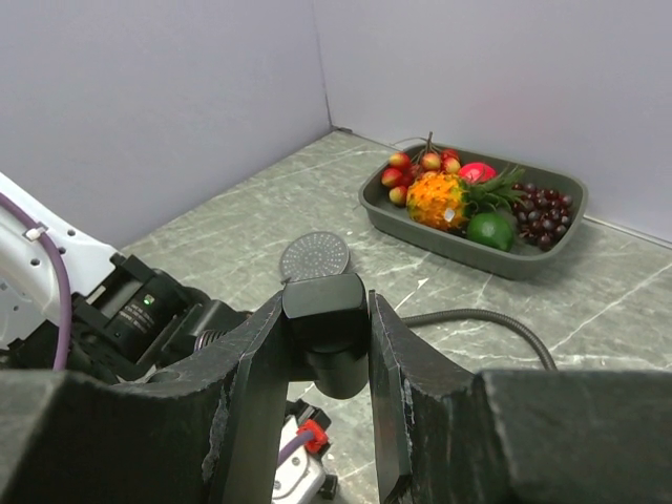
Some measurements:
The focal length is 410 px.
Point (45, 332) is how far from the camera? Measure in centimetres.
Around 47.6 cm.
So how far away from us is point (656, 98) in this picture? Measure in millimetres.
Around 575 mm.
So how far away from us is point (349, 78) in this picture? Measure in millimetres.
Around 976 mm.
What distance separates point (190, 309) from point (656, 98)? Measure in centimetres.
Around 66.9 cm.
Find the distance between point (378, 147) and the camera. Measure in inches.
Around 39.1 in.
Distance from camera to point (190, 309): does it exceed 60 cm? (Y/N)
N.
